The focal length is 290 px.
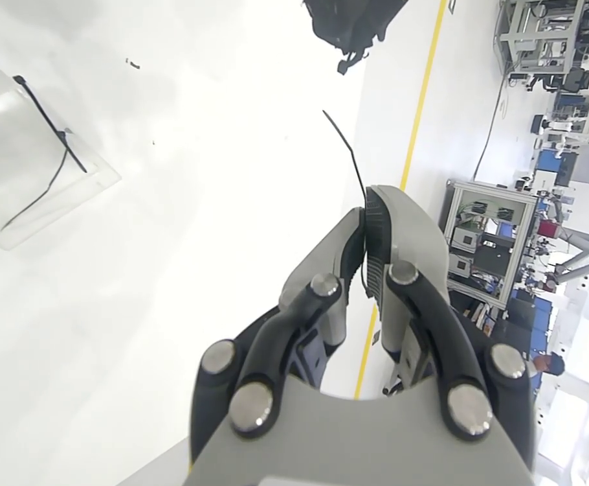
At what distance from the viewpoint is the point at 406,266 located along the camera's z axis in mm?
84

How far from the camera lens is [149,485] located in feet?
1.983

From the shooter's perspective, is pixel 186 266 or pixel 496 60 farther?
pixel 496 60

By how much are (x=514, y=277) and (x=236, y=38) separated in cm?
331.6

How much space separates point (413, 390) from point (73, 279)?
14.83 inches

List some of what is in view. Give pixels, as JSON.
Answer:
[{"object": "clear plastic bag", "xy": [10, 161]}, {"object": "black zip tie", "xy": [355, 161]}]

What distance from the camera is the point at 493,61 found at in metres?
2.747

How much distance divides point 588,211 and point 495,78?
11.716 feet

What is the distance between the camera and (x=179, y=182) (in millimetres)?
384

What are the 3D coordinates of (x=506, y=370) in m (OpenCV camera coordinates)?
(0.049, 0.030, 0.062)

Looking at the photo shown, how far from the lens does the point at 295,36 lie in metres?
0.403

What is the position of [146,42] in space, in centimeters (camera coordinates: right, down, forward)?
(-14.4, -20.5, 31.1)

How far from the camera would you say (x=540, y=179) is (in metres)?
4.679

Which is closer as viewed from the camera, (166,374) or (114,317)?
(114,317)

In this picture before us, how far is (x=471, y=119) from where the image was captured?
9.201 feet

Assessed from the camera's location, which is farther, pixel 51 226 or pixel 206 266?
pixel 206 266

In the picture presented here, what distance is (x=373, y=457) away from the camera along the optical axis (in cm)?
5.7

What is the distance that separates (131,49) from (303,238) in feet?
1.198
